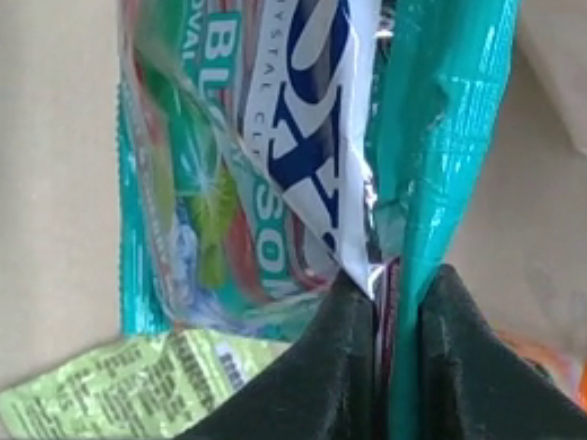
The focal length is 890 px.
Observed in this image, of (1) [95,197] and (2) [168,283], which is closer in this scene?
(2) [168,283]

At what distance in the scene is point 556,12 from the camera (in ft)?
1.179

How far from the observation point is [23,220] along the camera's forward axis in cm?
36.5

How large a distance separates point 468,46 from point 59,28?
0.280 meters

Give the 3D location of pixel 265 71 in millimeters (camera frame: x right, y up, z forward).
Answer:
(-4, 25, 148)

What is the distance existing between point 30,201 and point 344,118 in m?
0.261

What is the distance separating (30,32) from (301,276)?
0.832ft

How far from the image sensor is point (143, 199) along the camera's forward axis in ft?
0.707

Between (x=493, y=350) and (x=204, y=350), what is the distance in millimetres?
286

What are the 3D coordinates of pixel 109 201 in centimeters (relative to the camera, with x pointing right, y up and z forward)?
(-7.4, 0.8, 37.3)

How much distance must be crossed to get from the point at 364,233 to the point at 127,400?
0.267 metres

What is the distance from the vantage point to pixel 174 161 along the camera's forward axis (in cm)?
18.9

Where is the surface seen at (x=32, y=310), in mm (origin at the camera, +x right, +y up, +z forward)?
(-102, -35, 367)

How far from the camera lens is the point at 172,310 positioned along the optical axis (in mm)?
208

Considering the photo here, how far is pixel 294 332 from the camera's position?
162 mm

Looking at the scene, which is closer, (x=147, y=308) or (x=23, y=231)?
(x=147, y=308)

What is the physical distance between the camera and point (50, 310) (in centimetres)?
36.9

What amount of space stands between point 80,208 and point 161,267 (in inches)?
6.73

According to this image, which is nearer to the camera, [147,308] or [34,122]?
[147,308]

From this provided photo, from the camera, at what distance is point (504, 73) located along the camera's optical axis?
0.388 feet

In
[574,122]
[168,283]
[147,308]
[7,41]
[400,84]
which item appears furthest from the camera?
[574,122]

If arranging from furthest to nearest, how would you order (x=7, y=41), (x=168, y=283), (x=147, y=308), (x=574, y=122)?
(x=574, y=122) > (x=7, y=41) > (x=147, y=308) > (x=168, y=283)

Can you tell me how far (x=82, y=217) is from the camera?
0.370m
